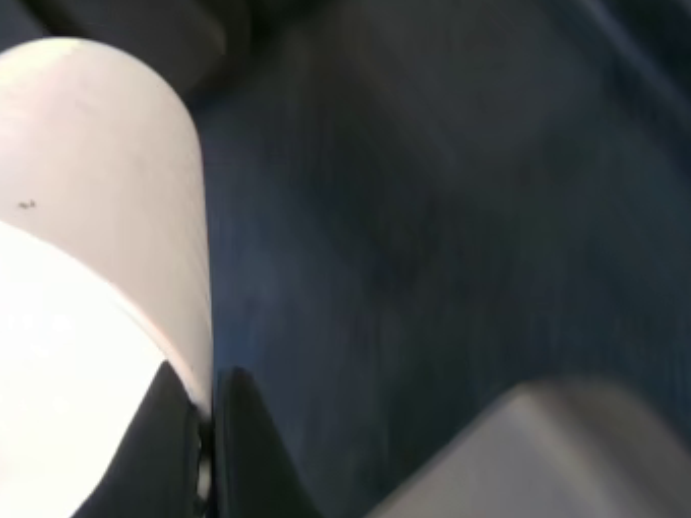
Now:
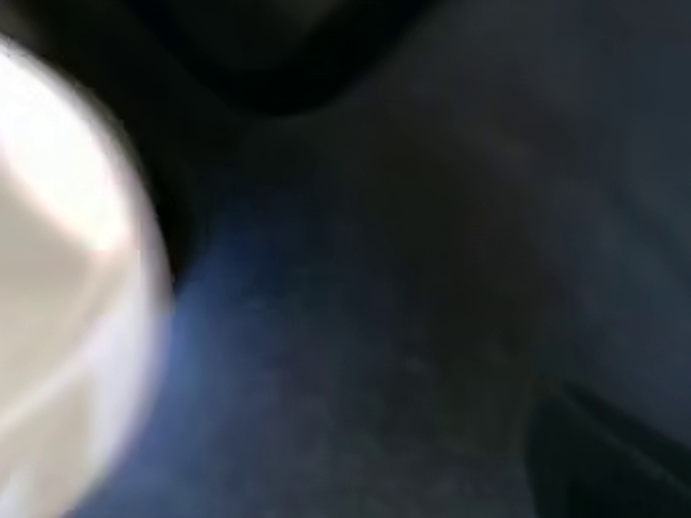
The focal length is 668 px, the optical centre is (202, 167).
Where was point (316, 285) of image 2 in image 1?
[271, 128]
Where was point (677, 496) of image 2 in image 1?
on the gripper
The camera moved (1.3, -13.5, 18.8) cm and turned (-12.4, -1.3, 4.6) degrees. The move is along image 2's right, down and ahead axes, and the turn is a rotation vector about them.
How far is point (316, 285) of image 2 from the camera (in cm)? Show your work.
Match in image 1: (271, 128)
Lens distortion: small
With the camera's turn undone = (271, 128) rotated by (12.4, 1.3, -4.6) degrees = (280, -28)
Shift in y = -28 - 285 = -313 px
Pixels from centre = -28 - 167 = -195 px
Depth = (focal length × move down - pixels from centre × move ahead) / shift = (668 × (-13.5) - (-195) × 18.8) / (-313) = (-9018 - (-3666)) / (-313) = -5352 / (-313) = 17.1 cm
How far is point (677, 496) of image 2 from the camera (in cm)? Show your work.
Match in image 1: it moves with the camera, so can't triangulate
Depth by eye ≈ 6.7 cm
